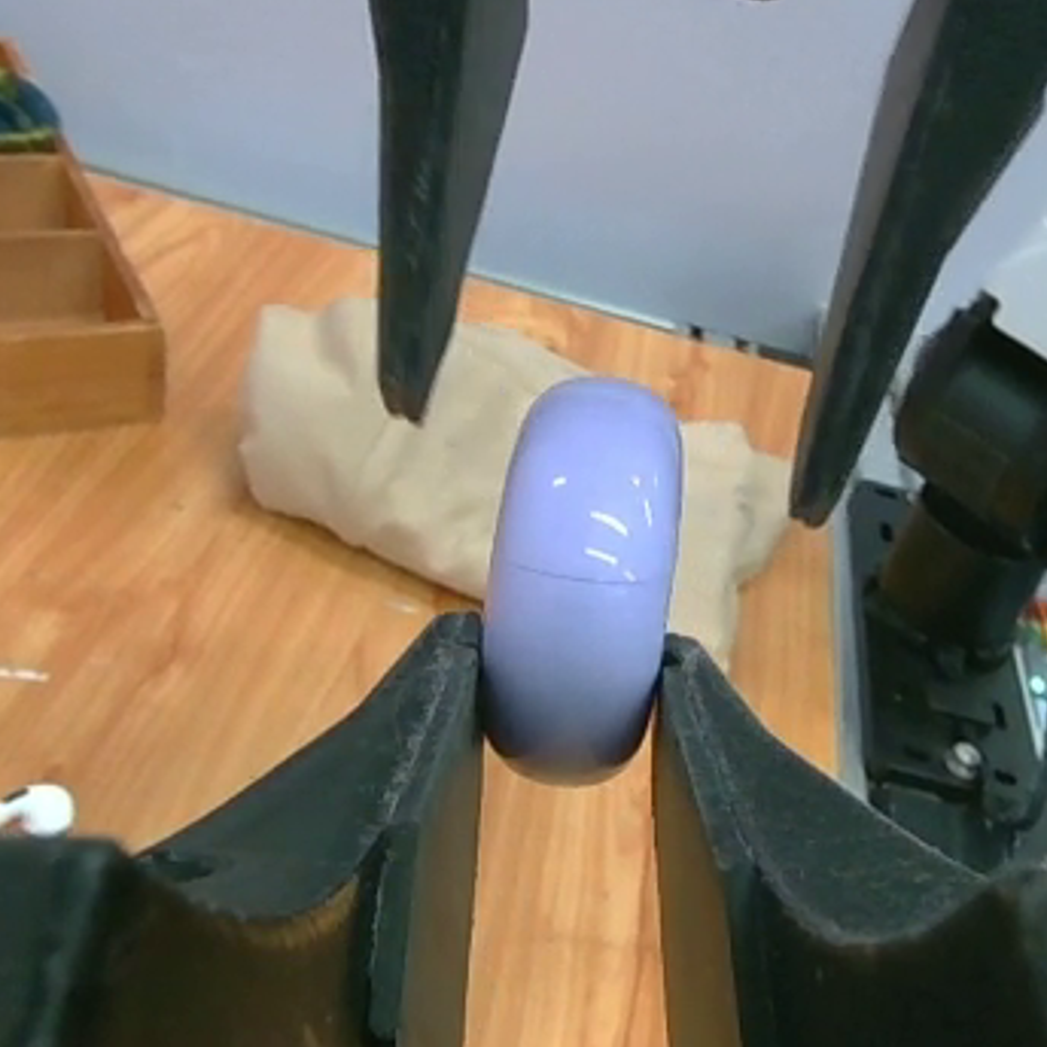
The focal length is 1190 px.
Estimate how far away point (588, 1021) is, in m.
0.35
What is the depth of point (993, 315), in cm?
44.1
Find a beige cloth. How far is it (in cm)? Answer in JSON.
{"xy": [403, 491], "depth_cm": 47.2}
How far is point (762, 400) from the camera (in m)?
0.67
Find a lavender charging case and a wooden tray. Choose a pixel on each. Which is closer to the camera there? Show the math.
Lavender charging case: pixel (591, 506), depth: about 12.8 cm
Wooden tray: pixel (1, 363), depth: about 47.6 cm
Compare the depths: 12.8 < 47.6
Closer to the camera: lavender charging case
